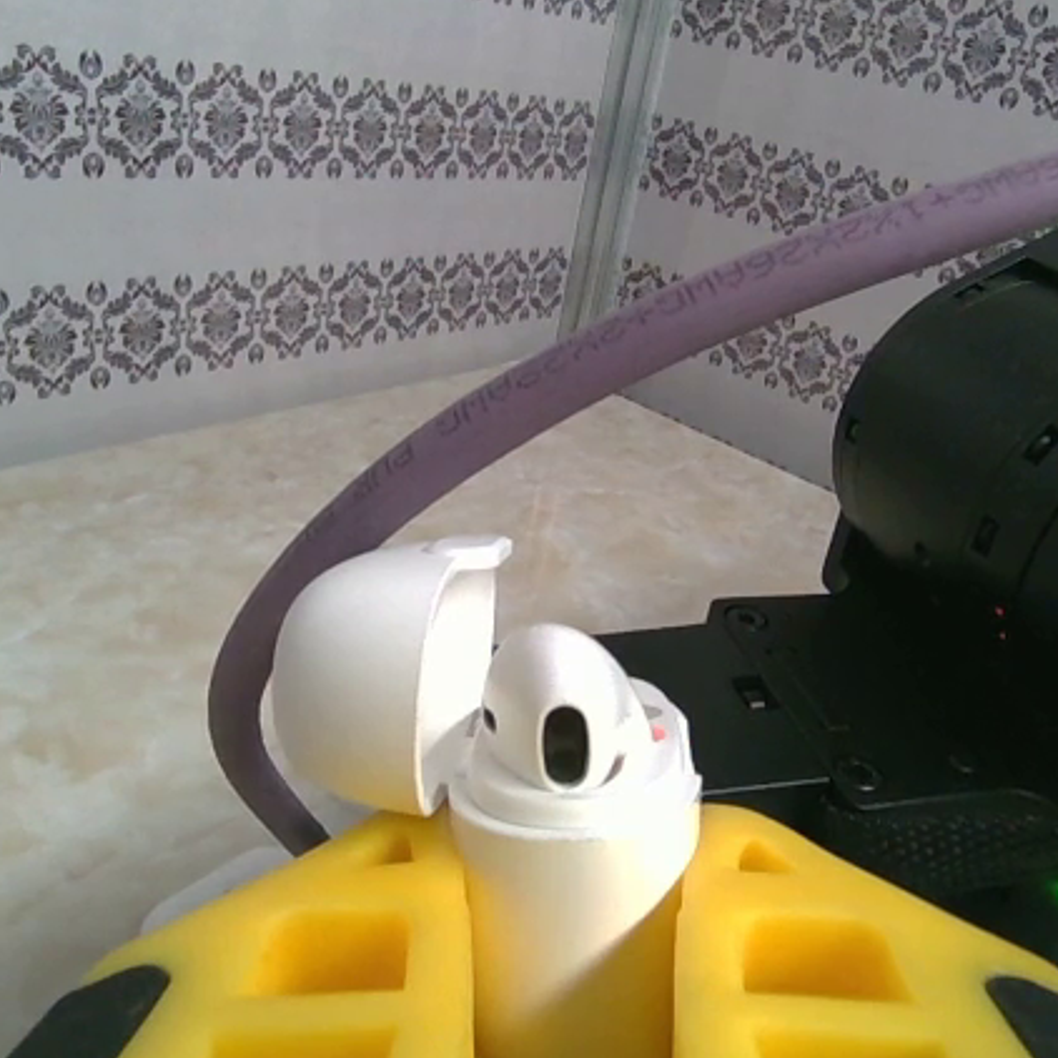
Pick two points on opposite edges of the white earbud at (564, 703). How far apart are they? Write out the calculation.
Actual size: about 1.2 cm
Endpoints: (497, 759), (616, 662)
Size in the image = sqrt((616 - 497)^2 + (759 - 662)^2) = 154 px
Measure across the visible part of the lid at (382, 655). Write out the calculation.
Actual size: about 2.1 cm
Endpoints: (356, 802), (402, 548)
Size in the image = sqrt((402 - 356)^2 + (802 - 548)^2) = 258 px
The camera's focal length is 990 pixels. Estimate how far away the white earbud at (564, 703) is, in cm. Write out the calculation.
Depth = focal length * actual size / size in the image = 990 * 1.2 / 154 = 7.7 cm
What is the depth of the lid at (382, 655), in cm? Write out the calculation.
Depth = focal length * actual size / size in the image = 990 * 2.1 / 258 = 8.1 cm
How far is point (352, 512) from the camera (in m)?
0.106
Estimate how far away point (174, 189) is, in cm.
62.5
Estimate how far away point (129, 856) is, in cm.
36.3
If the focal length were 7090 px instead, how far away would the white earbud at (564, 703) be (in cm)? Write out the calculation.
Depth = focal length * actual size / size in the image = 7090 * 1.2 / 154 = 55.2 cm
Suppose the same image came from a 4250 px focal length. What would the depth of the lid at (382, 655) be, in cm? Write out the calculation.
Depth = focal length * actual size / size in the image = 4250 * 2.1 / 258 = 34.6 cm
